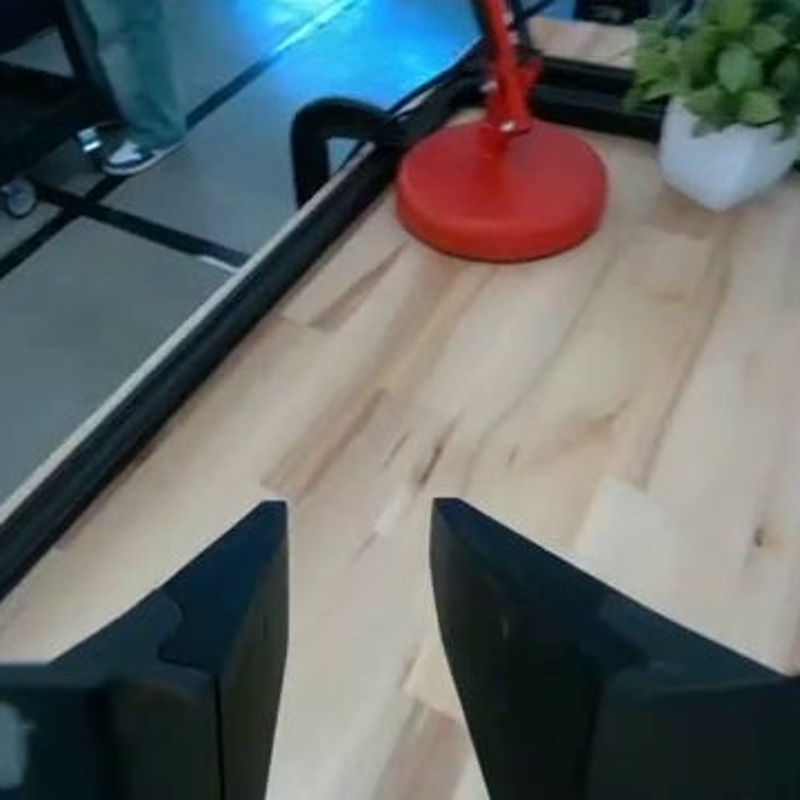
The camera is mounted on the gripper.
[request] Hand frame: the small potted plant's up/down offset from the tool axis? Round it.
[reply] up 0.10 m
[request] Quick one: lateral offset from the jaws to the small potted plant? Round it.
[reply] right 0.25 m
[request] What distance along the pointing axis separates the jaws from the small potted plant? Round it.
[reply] 0.35 m
